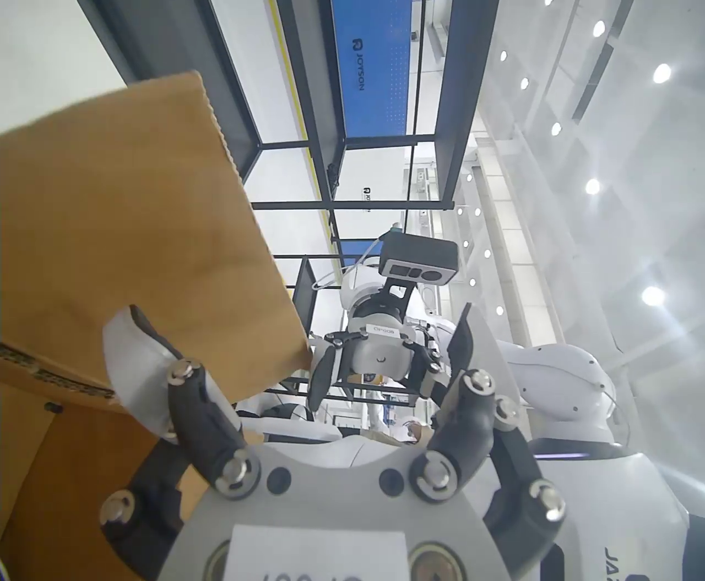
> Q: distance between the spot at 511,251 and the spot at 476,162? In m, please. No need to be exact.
1.8 meters
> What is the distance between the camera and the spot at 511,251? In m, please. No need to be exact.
4.1 meters
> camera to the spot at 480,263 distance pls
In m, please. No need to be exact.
4.7 meters
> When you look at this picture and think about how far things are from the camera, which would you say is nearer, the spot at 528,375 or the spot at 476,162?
The spot at 528,375
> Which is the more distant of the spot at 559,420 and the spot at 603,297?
The spot at 603,297
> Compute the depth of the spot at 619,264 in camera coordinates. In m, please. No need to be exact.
3.1 meters
